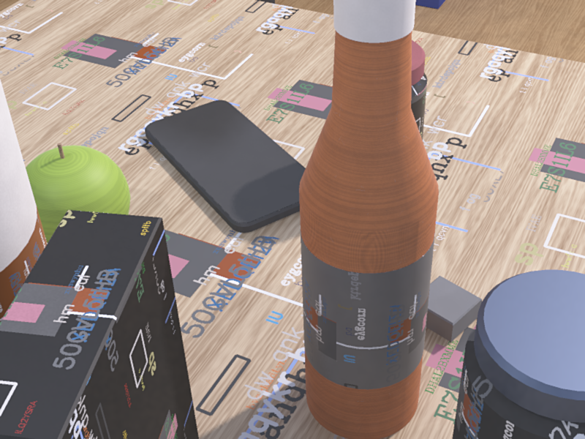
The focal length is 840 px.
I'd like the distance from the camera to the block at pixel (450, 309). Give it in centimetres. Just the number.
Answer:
47.4
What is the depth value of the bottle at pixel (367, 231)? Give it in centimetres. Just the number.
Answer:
33.8
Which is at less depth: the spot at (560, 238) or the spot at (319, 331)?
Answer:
spot at (319, 331)
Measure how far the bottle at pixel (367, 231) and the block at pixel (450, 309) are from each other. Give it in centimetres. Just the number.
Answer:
15.5
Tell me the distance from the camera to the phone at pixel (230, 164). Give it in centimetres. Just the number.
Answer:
60.4
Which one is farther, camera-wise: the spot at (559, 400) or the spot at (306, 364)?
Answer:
spot at (306, 364)
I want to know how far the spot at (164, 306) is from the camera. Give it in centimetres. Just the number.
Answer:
30.0
